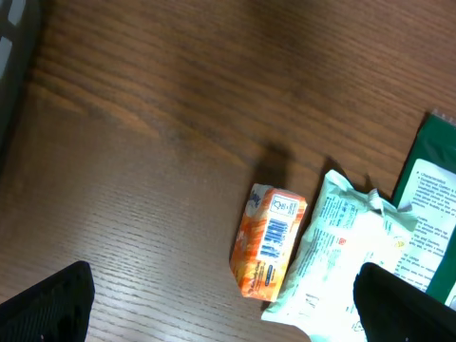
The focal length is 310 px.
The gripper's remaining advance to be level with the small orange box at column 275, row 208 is 10.1 cm.
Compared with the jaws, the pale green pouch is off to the right.
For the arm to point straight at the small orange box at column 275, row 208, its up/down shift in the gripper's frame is 3.9 cm down.
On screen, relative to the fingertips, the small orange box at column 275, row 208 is higher.
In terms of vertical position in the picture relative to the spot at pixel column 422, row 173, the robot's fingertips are further down.
